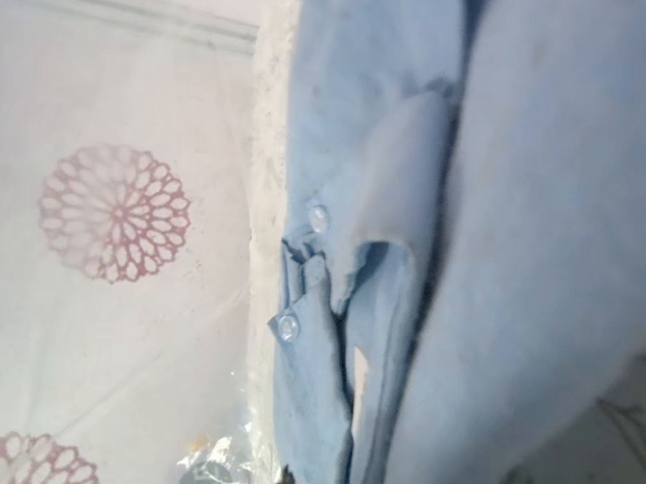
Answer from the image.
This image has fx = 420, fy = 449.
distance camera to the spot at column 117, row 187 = 59 cm.
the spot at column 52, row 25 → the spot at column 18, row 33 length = 4 cm.
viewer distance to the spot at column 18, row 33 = 57 cm.
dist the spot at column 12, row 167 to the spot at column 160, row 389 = 31 cm.
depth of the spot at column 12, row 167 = 56 cm.
